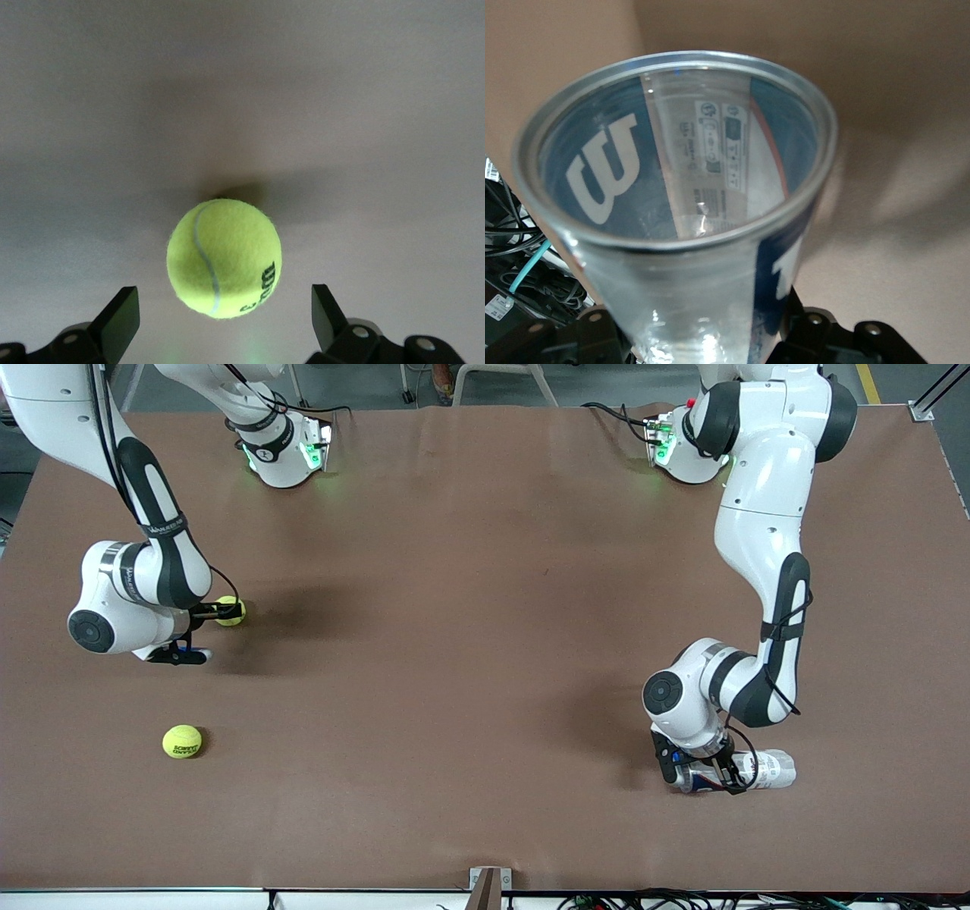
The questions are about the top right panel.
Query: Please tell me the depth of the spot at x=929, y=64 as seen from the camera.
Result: Looks like 7.6 cm.
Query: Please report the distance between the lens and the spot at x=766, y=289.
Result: Estimated at 8.9 cm.
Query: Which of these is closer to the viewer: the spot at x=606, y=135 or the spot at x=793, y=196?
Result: The spot at x=793, y=196 is nearer the lens.
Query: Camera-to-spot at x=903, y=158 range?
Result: 9.5 cm, roughly.
